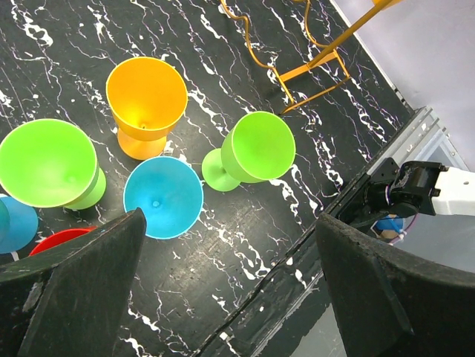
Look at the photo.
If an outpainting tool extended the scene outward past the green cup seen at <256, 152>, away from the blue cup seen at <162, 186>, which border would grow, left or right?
right
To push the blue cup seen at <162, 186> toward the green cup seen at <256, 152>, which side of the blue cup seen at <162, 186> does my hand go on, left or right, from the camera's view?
left
